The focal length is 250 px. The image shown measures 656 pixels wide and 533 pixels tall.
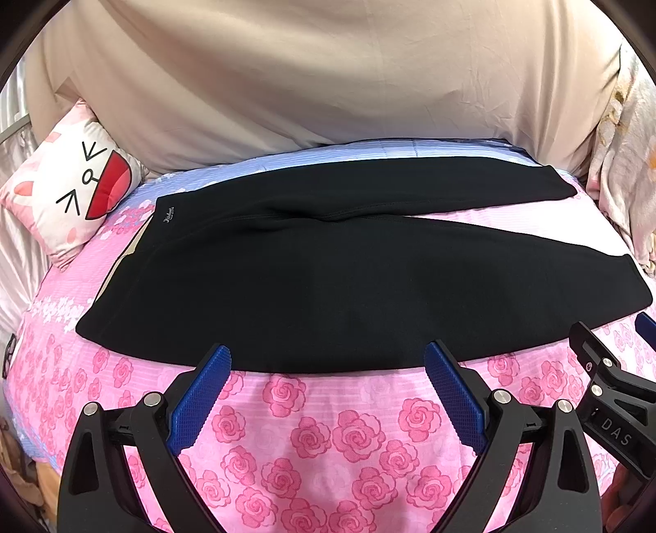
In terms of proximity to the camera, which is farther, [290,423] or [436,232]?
[436,232]

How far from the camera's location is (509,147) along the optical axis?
0.46 metres

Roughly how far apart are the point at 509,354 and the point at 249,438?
0.23 metres

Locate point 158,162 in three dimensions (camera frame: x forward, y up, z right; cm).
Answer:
(49.9, 29.0, -44.4)

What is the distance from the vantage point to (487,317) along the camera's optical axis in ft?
0.65

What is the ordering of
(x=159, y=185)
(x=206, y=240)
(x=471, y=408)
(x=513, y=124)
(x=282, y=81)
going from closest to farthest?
(x=471, y=408) → (x=206, y=240) → (x=282, y=81) → (x=513, y=124) → (x=159, y=185)

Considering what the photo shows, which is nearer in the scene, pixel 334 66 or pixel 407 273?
pixel 407 273

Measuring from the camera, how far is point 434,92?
338 mm

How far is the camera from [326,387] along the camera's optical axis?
183mm

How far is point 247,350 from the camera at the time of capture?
202mm

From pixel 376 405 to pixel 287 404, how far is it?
0.222 feet

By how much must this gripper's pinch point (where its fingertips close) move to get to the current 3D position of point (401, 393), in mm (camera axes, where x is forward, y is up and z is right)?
(43, -56, 54)

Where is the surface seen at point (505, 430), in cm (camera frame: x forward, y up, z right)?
(5.1, -4.6, 5.2)

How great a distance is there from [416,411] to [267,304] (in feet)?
0.52

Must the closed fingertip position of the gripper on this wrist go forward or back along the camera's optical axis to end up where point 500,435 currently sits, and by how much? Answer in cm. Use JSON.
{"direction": "back", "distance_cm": 8.1}

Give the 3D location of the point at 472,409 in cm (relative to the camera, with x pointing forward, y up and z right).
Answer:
(6.6, -4.5, 4.7)

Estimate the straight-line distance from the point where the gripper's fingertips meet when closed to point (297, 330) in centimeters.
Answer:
8.5

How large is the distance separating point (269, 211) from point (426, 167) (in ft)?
0.82

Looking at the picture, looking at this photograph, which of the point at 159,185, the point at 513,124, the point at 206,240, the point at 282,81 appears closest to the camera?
the point at 206,240

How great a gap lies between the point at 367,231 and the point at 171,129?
49.7 cm

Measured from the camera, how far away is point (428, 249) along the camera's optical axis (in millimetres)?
253

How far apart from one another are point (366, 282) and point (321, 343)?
2.80 inches

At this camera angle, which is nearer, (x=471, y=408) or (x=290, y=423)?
(x=471, y=408)

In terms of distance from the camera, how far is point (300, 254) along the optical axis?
0.26 metres

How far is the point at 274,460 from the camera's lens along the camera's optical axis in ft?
0.48

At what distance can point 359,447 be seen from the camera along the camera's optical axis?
149 millimetres

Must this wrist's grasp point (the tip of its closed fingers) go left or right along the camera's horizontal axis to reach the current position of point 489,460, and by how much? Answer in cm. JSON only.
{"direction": "right", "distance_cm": 4.2}
